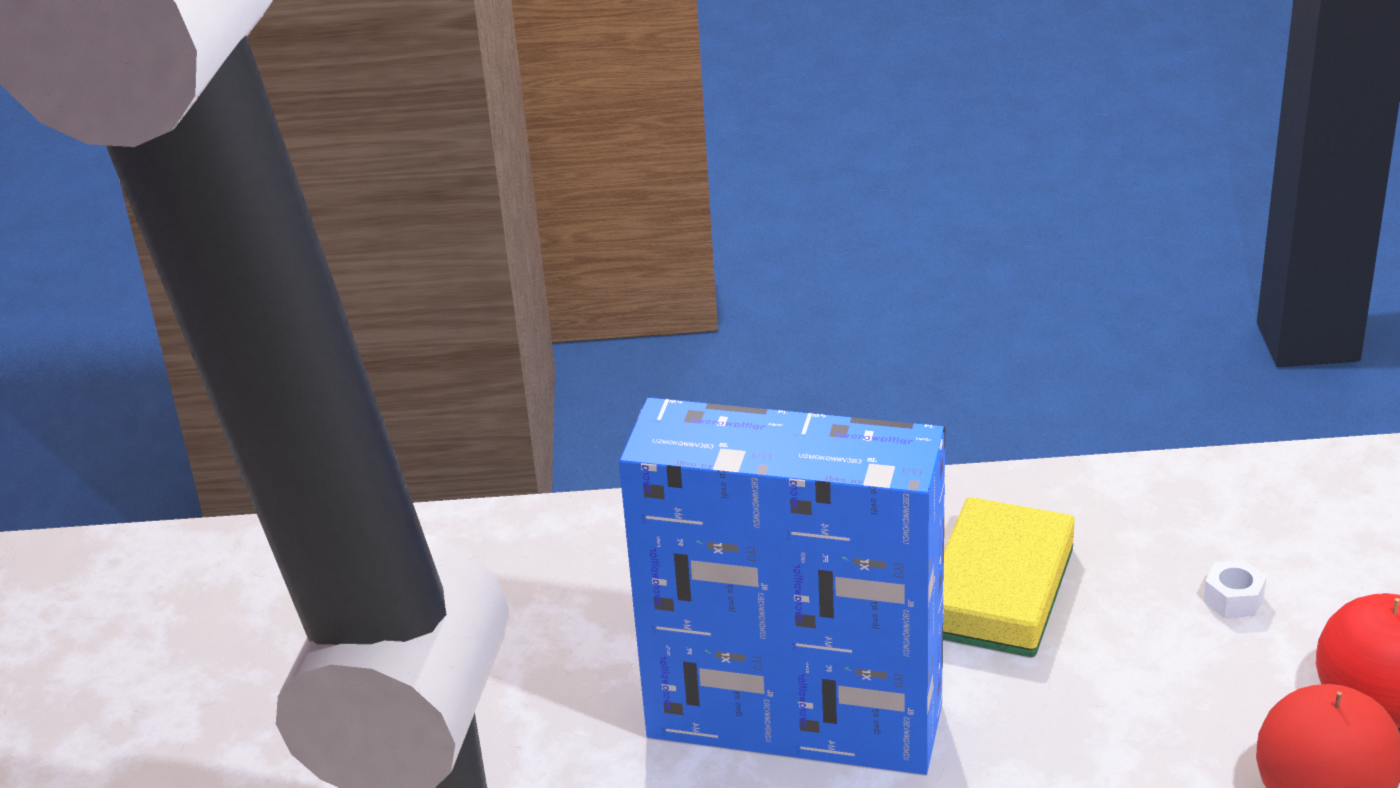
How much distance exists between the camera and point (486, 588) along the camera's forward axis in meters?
1.062

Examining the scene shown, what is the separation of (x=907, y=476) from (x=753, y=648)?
0.149 meters

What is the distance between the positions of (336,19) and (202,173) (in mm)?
1089

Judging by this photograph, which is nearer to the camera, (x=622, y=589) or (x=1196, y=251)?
(x=622, y=589)

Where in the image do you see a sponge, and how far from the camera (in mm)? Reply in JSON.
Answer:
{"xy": [1004, 574], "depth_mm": 1303}

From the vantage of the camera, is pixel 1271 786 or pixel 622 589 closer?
pixel 1271 786

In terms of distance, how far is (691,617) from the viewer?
1.181 m

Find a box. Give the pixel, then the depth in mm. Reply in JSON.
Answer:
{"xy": [788, 581], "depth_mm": 1148}

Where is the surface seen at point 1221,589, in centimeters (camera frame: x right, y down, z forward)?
(31.4, 11.8, 129.6)

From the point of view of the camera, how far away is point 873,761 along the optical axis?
1.213 meters

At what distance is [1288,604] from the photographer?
1307mm

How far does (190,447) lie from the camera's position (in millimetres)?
2188

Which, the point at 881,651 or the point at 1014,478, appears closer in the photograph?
the point at 881,651

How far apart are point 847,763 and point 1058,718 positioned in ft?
0.417

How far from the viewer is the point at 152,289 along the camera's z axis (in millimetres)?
2075

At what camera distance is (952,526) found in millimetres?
1385

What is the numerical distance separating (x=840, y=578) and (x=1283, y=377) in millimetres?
1538

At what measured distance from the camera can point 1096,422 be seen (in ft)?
8.178

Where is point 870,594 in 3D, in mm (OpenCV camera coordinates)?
(90, 106, 1140)
